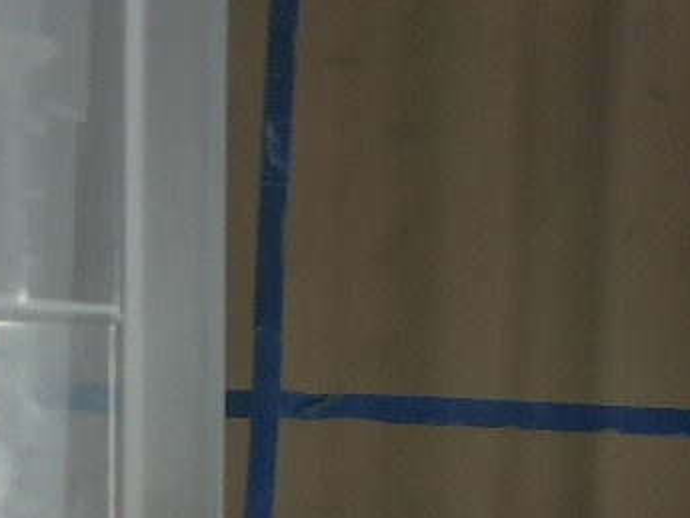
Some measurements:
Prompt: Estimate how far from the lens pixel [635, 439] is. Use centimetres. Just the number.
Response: 32.9

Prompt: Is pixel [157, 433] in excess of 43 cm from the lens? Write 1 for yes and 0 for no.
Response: 0

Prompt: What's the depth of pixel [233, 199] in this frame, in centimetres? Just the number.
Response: 32.0

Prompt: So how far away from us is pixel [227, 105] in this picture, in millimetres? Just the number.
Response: 317

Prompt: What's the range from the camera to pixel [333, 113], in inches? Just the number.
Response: 12.6

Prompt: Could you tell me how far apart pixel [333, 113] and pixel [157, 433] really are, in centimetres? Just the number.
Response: 13.3

